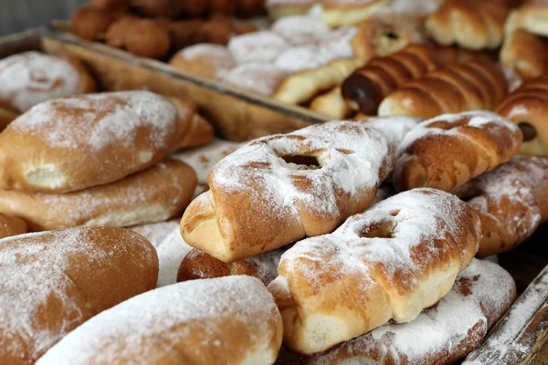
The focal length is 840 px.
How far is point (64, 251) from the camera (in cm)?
47.8
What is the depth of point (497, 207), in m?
0.602
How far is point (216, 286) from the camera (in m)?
0.439
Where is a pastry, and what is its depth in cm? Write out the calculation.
Location: (374, 269)
Edges: (283, 318), (475, 214)
Span in the image = √((475 − 283)² + (318 − 214)²) = 218 px
Actual span ≈ 12.0 cm
Depth = focal length × actual span ÷ span in the image = 840 × 12.0 ÷ 218 = 46.2 cm
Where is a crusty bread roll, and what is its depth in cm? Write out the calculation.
Location: (287, 189)
Edges: (183, 236), (391, 143)
Span in the image = √((391 − 183)² + (236 − 143)²) = 228 px
Actual span ≈ 13.5 cm
Depth = focal length × actual span ÷ span in the image = 840 × 13.5 ÷ 228 = 49.7 cm
